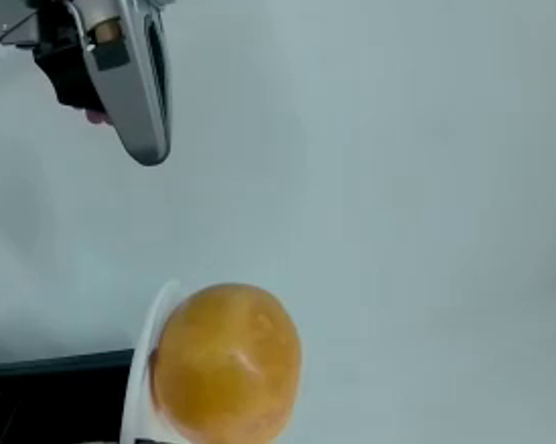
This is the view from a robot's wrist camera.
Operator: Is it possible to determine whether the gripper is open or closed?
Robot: It cannot be determined with certainty, as only part of the gripper is clearly visible, although nothing is seen held at its tip.
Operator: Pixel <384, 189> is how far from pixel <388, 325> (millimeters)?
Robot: 379 millimeters
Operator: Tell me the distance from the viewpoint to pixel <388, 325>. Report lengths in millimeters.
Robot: 855 millimeters
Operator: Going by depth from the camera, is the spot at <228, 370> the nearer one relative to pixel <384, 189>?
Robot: yep
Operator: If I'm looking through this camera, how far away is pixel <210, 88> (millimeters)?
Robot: 537 millimeters
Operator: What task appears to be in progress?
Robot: Possibly picking up or placing a round object
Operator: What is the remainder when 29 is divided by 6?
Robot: The remainder is 5, because 6 multiplied by 4 is 24 and 29 minus 24 is 5.
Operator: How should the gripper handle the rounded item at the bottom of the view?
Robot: It should grasp the item gently around its sides, since its smooth, rounded surface could slip or be bruised.
